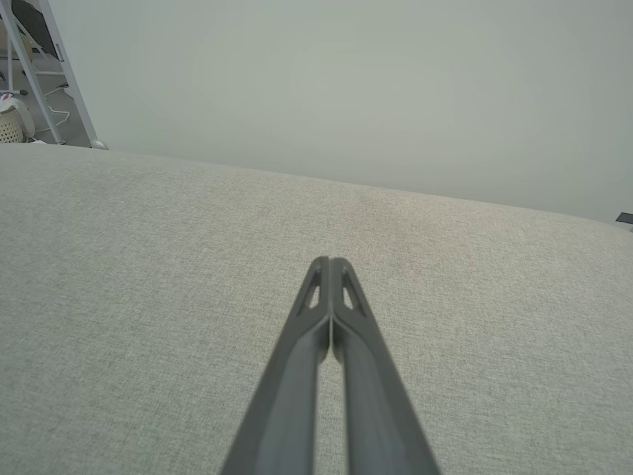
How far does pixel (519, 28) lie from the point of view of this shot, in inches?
Approximately 16.5 inches.
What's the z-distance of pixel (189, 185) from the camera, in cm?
39.2 centimetres or so.
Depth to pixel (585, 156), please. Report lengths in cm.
Its depth is about 49.3 centimetres.
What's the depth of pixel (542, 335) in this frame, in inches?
Approximately 9.8 inches.
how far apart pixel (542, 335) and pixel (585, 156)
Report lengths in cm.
Close to 40.1 centimetres.
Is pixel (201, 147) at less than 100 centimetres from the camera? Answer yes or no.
Yes
